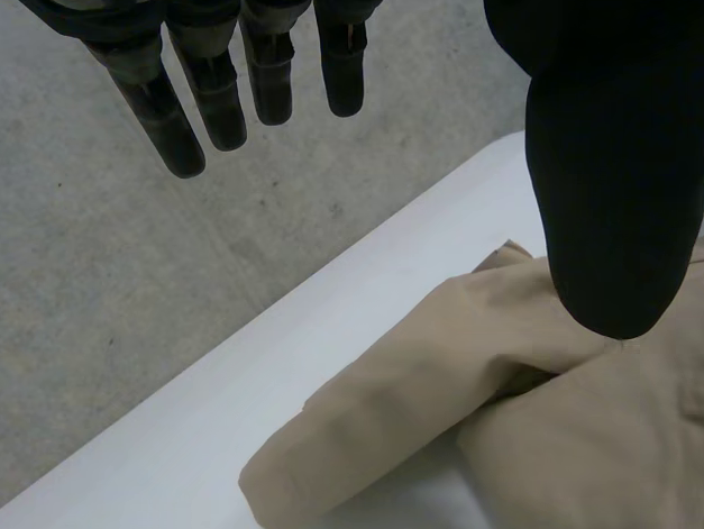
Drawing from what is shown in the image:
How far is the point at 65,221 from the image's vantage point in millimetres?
597

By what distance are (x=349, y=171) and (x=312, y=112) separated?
121mm

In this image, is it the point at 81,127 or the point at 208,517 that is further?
the point at 81,127

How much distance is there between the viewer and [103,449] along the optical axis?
57.2cm

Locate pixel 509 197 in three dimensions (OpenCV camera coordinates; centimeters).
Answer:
(22.3, -9.6, 62.4)

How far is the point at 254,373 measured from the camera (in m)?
0.54

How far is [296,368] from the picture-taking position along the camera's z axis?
490 millimetres

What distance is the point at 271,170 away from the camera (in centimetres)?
73.9

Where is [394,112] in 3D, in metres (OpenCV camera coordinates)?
(0.083, -0.295, 0.858)

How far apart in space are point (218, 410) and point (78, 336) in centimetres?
25.8

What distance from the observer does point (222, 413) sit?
493 mm

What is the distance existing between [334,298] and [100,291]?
1.084 feet

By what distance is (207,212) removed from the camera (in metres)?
0.69

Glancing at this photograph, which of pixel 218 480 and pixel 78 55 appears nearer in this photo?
pixel 218 480

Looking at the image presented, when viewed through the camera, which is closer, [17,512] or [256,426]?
[256,426]

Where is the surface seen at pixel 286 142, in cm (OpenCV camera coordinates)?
(-11.1, -20.8, 75.1)

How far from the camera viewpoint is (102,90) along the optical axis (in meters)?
0.61

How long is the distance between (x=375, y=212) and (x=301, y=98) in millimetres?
244

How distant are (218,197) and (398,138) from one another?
14.64 inches

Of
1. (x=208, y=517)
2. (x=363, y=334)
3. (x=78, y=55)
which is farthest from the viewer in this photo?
(x=78, y=55)

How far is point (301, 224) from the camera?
0.77 m

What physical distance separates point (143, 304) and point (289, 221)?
10.40 inches

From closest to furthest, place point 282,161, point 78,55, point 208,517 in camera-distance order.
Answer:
point 208,517, point 78,55, point 282,161
